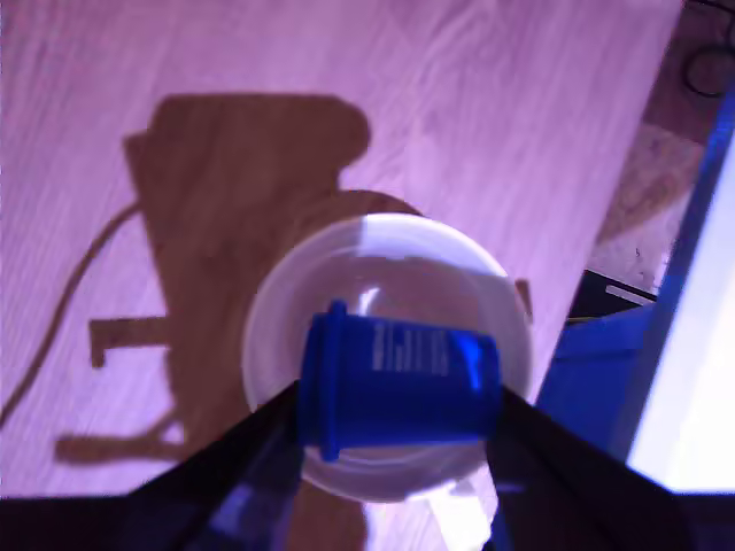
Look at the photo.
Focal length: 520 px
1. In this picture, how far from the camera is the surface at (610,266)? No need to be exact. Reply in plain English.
The camera sees the surface at (610,266) at a depth of 101 centimetres.
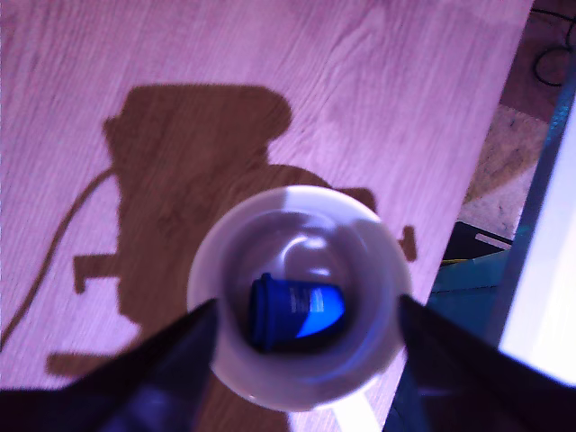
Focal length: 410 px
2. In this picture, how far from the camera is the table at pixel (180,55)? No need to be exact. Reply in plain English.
The camera sees the table at pixel (180,55) at a depth of 24 centimetres.
